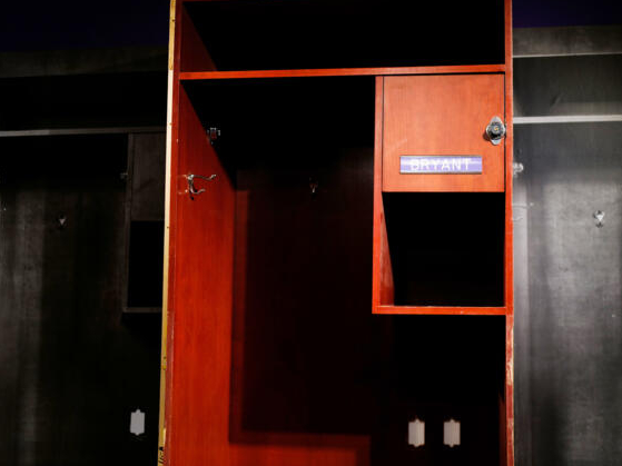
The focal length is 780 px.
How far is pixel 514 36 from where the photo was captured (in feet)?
10.3

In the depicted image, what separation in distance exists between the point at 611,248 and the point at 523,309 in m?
0.48

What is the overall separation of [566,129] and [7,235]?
9.01 ft

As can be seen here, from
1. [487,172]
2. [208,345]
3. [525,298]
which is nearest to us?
[487,172]

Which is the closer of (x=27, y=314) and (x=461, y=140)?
(x=461, y=140)

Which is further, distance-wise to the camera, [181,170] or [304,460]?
[304,460]

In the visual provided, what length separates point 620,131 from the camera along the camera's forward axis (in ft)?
11.3

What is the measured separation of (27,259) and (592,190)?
8.93ft

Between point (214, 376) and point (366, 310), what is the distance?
0.67m

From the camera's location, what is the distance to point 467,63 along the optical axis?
3.22 meters

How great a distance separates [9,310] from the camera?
3921mm

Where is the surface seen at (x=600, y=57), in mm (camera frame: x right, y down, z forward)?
(1183, -719, 3127)

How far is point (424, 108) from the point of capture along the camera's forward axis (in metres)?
2.52

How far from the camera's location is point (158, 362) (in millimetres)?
3755

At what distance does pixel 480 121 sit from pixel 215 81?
90 cm

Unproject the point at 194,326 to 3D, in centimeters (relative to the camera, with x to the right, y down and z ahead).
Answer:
(-41, 33, 278)

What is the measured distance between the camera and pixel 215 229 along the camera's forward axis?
9.98 ft

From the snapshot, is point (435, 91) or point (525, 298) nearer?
point (435, 91)

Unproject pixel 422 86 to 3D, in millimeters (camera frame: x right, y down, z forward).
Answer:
(363, -479, 2522)

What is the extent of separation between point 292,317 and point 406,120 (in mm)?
1095

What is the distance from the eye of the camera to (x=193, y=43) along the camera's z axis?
2.76 meters

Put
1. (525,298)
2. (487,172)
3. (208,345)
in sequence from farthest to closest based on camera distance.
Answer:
(525,298) → (208,345) → (487,172)

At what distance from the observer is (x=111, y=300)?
382cm
